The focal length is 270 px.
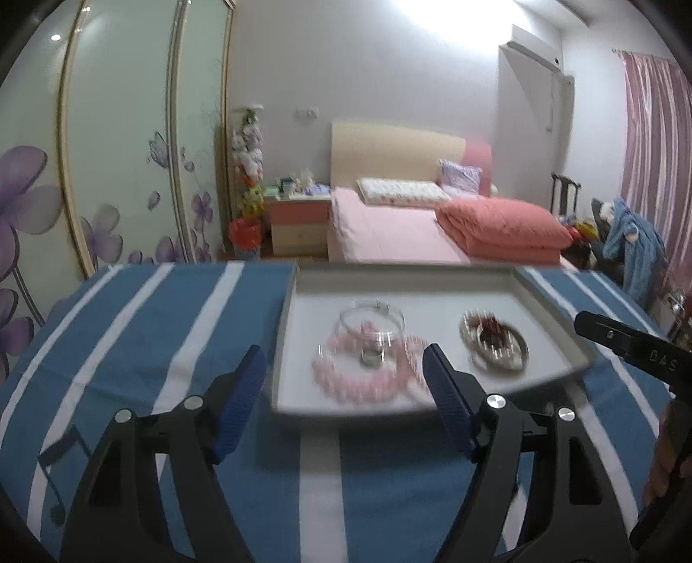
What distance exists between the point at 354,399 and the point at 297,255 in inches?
74.64

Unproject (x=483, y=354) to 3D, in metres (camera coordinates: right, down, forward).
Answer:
(0.135, 0.071, 0.228)

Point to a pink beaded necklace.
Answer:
[346, 383]

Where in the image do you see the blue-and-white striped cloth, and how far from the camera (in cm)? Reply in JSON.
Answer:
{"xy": [142, 320], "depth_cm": 25.3}

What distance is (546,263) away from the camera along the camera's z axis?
3.809ft

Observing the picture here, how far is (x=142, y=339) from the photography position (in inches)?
8.90

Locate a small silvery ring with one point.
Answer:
[371, 357]

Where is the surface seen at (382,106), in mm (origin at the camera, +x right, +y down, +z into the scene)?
(298, -1425, 1802)

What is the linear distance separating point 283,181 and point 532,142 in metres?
2.526

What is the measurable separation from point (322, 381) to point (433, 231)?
1.365 m

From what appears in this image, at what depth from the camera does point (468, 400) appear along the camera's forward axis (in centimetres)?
7.3

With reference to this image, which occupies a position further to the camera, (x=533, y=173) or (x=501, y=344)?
(x=533, y=173)

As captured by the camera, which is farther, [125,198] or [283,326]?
[125,198]

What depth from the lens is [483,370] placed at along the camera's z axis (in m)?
0.221

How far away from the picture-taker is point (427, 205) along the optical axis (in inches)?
68.81

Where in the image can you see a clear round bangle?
[371, 318]

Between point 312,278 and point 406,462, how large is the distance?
0.232 metres

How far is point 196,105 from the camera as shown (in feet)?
3.901

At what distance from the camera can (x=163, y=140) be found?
0.973 meters

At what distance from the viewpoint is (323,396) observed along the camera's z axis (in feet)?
0.646

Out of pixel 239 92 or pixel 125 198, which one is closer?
pixel 125 198
